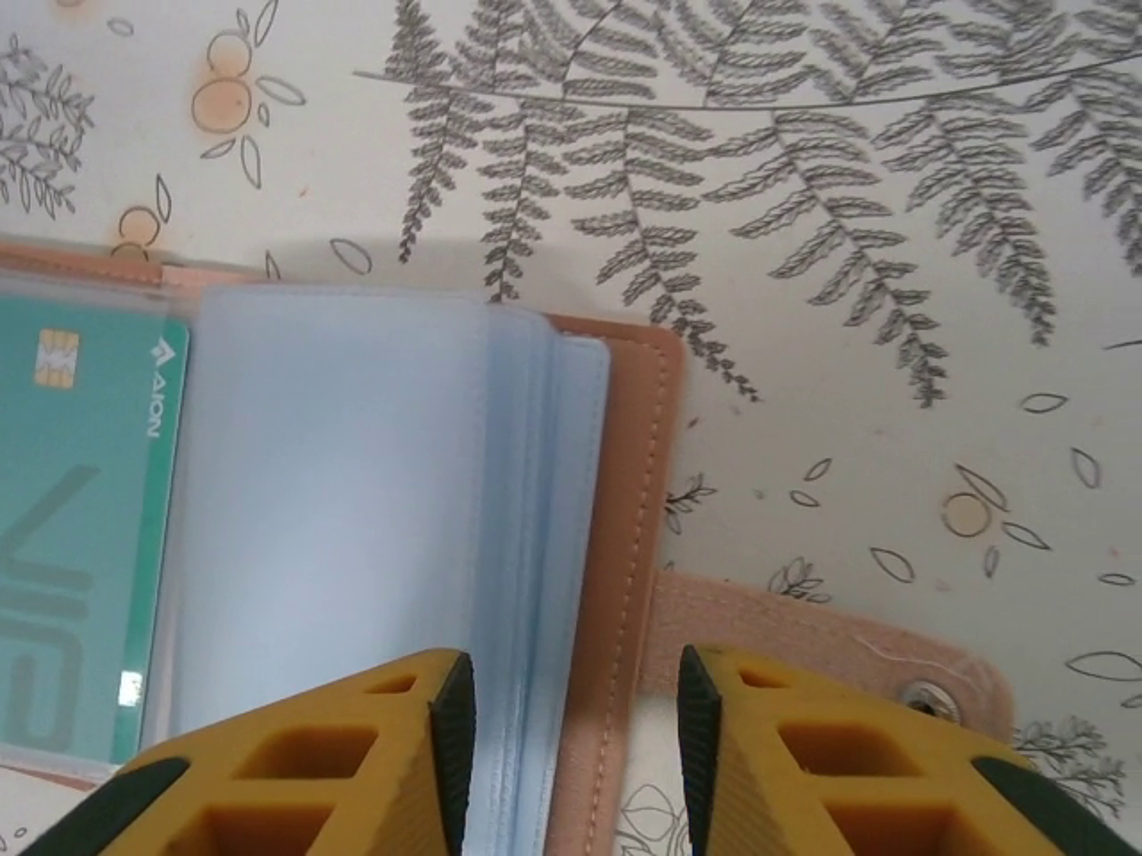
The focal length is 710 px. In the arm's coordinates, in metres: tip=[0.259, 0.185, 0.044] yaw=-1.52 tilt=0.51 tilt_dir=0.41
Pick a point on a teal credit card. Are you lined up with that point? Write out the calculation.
Teal credit card: pixel (93, 375)
Where the gripper would land: (608, 626)
Offset right in the image ≈ -0.099 m
Offset up in the image ≈ 0.045 m
Image right, in the arm's axes = (cos(yaw), sin(yaw)) = (cos(-1.52), sin(-1.52)) = (0.051, -0.999)
Image up, in the arm's axes = (-sin(yaw), cos(yaw)) = (0.999, 0.051)
Move = offset right × image right + offset up × image up = -0.099 × (0.051, -0.999) + 0.045 × (0.999, 0.051) = (0.040, 0.101) m
Goal = tip + move = (0.259, 0.185) + (0.040, 0.101) = (0.299, 0.286) m
Length of the move = √(0.040² + 0.101²) = 0.109 m
Lined up (within 0.02 m)? 0.109 ≥ 0.02, so no
